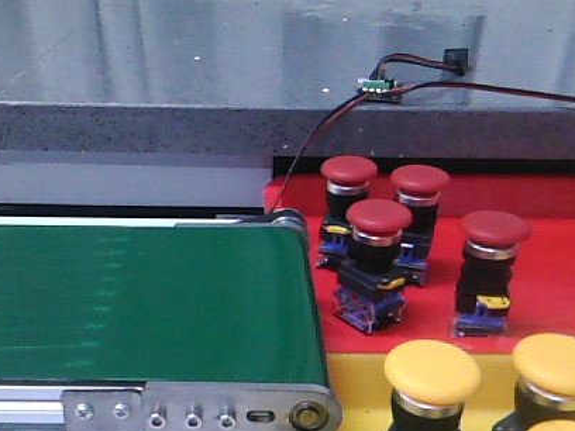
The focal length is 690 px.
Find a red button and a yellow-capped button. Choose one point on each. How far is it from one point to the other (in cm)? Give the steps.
Red button: at (492, 228), depth ≈ 39.4 cm
Yellow-capped button: at (433, 372), depth ≈ 28.1 cm
Difference in the image plane ≈ 9.8 cm
Depth difference = 39.4 - 28.1 = 11.3 cm
Total distance = sqrt(difference in the image plane^2 + depth difference^2) = sqrt(9.8^2 + 11.3^2) = 15.0 cm
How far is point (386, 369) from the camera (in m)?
0.287
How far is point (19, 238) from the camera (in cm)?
39.8
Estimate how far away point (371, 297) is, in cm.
42.6
